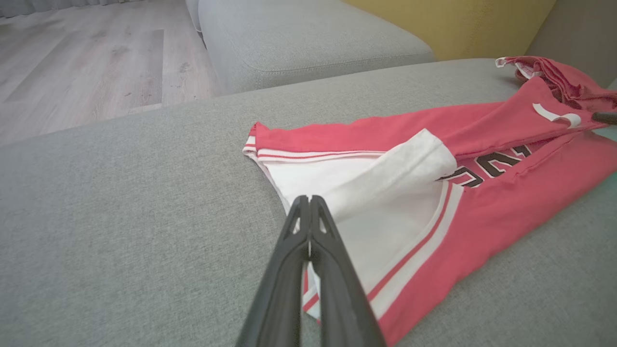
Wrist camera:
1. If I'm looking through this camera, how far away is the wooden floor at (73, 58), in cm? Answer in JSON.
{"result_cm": 132.6}
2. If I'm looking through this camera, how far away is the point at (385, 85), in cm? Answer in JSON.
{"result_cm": 35.6}
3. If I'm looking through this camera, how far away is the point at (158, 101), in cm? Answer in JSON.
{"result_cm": 100.8}
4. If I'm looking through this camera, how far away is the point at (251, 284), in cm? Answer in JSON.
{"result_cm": 15.1}
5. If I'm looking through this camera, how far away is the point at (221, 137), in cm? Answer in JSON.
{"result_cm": 25.0}
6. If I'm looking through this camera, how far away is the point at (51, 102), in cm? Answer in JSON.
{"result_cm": 98.6}
